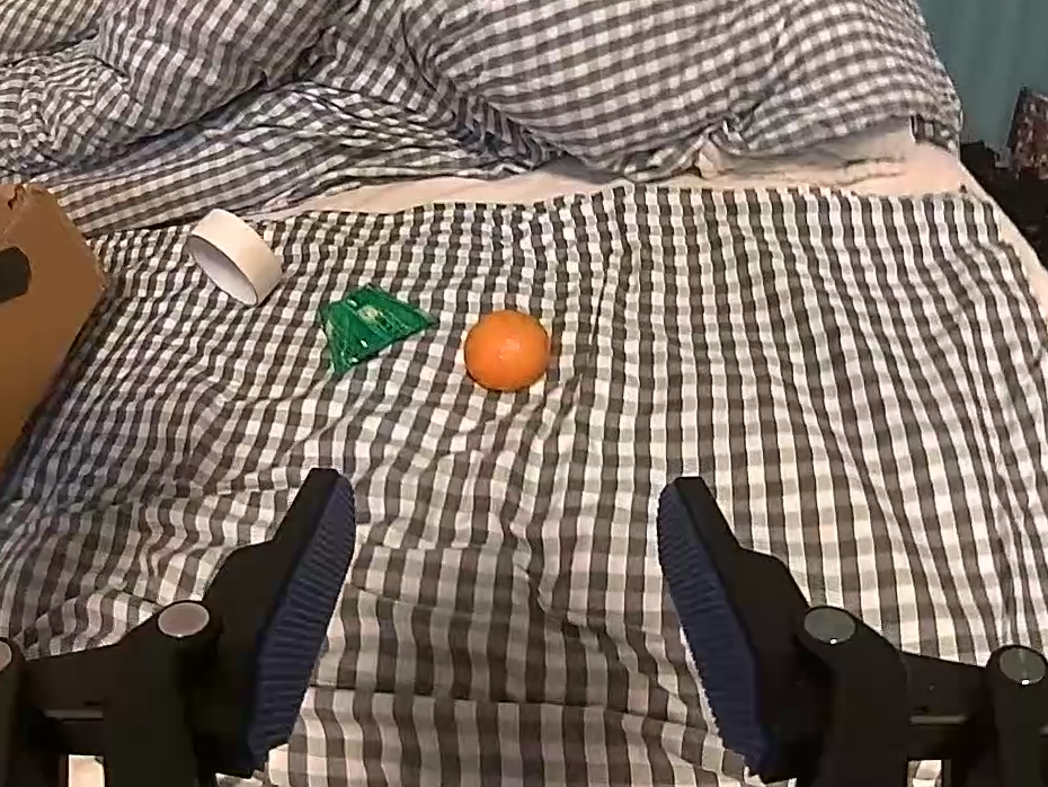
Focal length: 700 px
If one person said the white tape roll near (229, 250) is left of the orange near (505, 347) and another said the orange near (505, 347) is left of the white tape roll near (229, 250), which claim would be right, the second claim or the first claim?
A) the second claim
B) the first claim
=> B
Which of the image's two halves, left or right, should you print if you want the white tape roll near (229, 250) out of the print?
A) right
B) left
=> A
